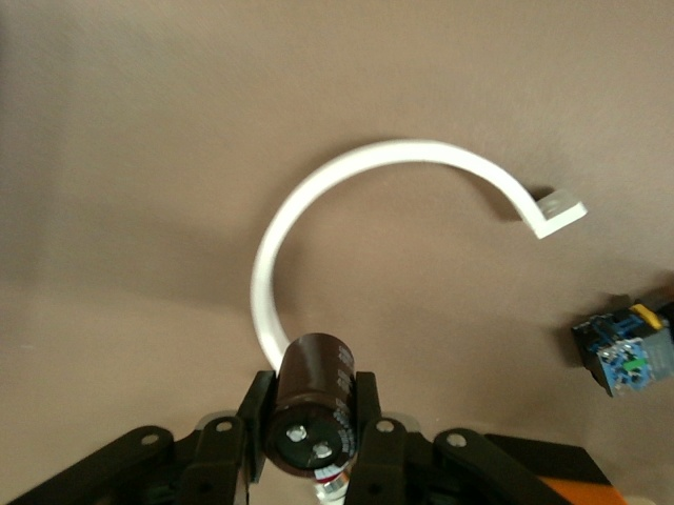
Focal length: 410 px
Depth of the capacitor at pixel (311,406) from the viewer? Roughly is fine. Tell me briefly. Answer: 122 mm, roughly.
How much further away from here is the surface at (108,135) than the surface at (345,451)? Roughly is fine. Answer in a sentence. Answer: The surface at (108,135) is farther by 77 mm.
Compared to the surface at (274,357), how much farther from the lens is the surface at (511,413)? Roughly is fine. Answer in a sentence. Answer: It's 46 mm deeper.
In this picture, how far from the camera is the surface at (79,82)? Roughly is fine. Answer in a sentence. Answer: It's 192 mm away.
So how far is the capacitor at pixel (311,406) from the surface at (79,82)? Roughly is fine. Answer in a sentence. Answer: It's about 186 mm.
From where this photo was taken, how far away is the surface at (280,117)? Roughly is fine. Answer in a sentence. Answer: That's 200 mm.
